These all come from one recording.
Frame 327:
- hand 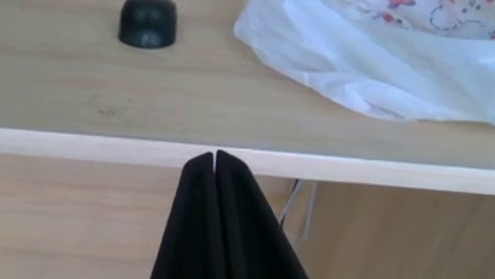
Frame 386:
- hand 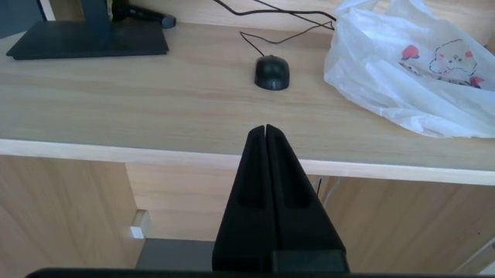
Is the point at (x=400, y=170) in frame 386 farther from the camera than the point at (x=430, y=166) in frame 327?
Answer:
No
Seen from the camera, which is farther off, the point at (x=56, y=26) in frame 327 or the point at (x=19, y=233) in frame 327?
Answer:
The point at (x=19, y=233) in frame 327
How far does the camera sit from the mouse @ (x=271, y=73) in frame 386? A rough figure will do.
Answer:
14 inches
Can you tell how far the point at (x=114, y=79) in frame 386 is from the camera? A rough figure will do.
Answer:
14 inches
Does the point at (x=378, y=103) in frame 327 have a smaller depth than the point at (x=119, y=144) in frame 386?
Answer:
No
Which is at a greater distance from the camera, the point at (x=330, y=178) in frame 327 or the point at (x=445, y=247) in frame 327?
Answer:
The point at (x=445, y=247) in frame 327
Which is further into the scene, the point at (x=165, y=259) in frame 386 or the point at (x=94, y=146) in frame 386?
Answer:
The point at (x=165, y=259) in frame 386
